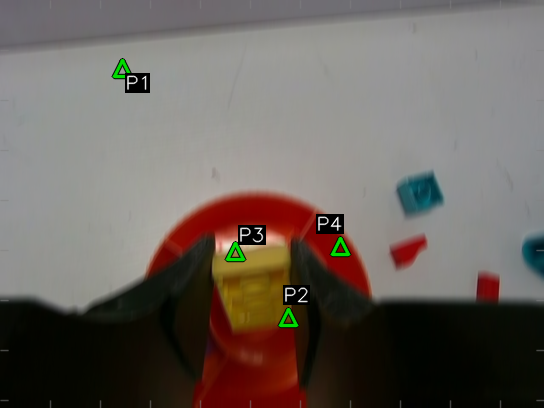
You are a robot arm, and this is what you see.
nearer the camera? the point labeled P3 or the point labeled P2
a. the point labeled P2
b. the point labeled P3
b. the point labeled P3
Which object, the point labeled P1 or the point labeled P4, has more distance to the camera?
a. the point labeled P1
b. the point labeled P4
a. the point labeled P1
